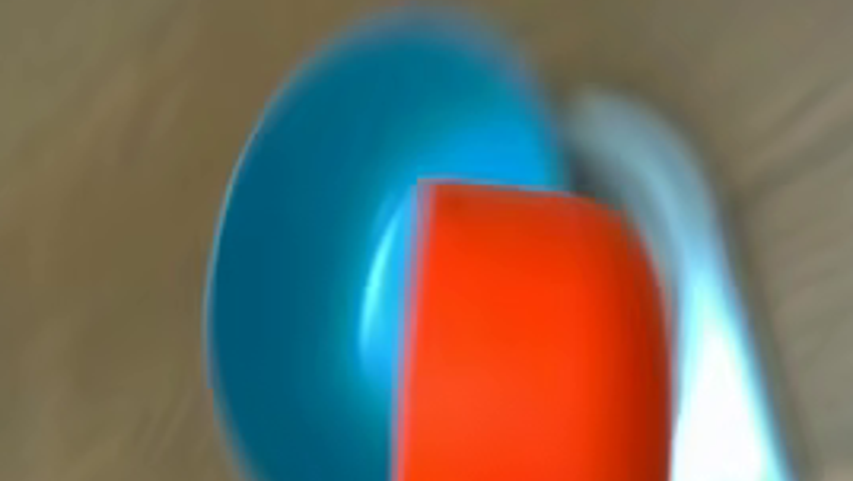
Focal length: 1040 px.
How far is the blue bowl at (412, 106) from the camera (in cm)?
34.9
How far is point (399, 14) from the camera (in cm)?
48.5
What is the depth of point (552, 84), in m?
0.415
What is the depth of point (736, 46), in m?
0.358
